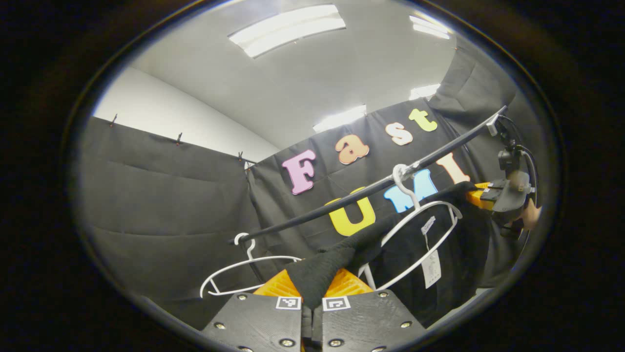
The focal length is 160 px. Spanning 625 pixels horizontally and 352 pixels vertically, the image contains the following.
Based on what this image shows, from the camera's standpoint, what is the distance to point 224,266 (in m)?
0.659

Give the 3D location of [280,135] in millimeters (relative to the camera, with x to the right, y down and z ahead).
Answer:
(-622, -940, 2879)

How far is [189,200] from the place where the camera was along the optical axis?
71.2 centimetres

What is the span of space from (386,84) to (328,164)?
2.085 metres

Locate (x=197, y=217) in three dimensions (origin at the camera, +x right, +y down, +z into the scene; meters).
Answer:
(-0.669, 0.261, 0.705)

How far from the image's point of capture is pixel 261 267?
89.5 centimetres

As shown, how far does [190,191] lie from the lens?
2.453 feet

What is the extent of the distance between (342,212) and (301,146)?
0.730 meters

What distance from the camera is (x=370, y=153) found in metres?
1.140

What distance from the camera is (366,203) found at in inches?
38.57

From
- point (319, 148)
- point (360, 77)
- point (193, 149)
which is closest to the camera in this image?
point (193, 149)

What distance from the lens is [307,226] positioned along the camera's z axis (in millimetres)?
1086

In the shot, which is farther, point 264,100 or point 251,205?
point 264,100

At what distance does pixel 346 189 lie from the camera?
3.673 ft

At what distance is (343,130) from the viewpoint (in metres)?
1.276

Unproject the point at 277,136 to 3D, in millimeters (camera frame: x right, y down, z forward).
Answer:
(-681, -911, 2889)

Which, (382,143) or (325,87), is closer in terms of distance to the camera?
(382,143)

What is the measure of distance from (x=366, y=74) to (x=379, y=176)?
1912 mm

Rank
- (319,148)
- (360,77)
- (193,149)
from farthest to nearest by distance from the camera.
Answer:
(360,77) → (319,148) → (193,149)

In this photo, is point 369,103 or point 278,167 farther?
point 369,103

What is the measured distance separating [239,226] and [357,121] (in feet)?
4.422

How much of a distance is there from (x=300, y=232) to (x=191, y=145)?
1131 mm

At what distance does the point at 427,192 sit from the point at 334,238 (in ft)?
2.467
